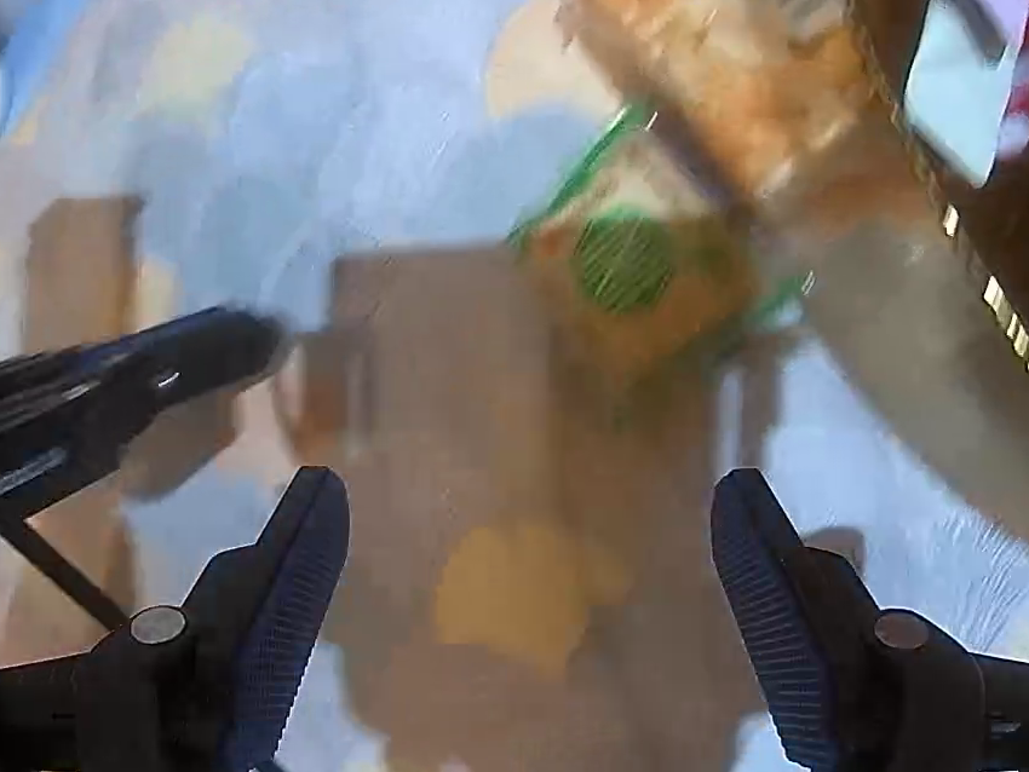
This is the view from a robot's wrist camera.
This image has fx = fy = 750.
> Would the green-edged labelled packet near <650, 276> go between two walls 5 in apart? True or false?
true
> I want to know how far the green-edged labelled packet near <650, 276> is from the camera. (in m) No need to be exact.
Depth: 0.16 m.
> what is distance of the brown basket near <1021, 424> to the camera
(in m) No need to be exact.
It's roughly 0.13 m from the lens.
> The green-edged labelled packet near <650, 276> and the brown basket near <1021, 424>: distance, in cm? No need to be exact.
Around 9 cm, point to point.
